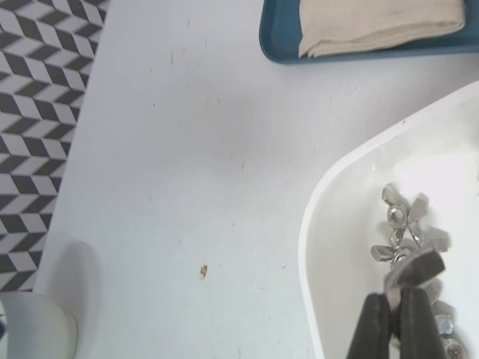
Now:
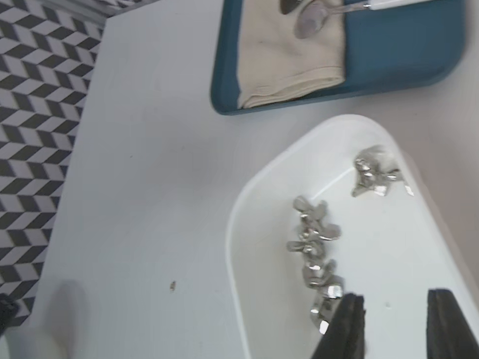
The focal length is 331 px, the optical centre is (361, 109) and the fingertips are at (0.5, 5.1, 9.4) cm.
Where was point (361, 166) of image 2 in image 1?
out of view
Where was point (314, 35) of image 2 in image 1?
out of view
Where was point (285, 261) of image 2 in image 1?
[369, 272]
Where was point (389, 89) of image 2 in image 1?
out of view
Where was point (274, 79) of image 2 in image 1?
[356, 20]
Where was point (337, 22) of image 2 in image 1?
out of view
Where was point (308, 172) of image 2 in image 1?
[407, 155]
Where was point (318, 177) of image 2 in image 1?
[418, 162]
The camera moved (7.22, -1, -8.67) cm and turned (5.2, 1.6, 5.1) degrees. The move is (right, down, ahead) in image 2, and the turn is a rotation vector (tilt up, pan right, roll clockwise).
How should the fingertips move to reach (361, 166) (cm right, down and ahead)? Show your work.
Same point in image 1: out of view, so can't triangulate
Depth ≈ 27.8 cm
Right of the camera ≈ -0.1 cm
Down from the camera ≈ 4.5 cm
From the fingertips = (right, down, depth) − fingertips = (-0.1, 4.5, 27.8) − (0.5, 5.1, 9.4) = (-0.6, -0.6, 18.4) cm
Is that point where the fingertips would close? no
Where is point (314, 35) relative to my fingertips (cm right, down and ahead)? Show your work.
Same point in image 1: out of view, so can't triangulate
Depth ≈ 31.7 cm
Right of the camera ≈ -4.6 cm
Down from the camera ≈ -6.7 cm
From the fingertips = (right, down, depth) − fingertips = (-4.6, -6.7, 31.7) − (0.5, 5.1, 9.4) = (-5.1, -11.8, 22.3) cm
Is that point where the fingertips would close? no
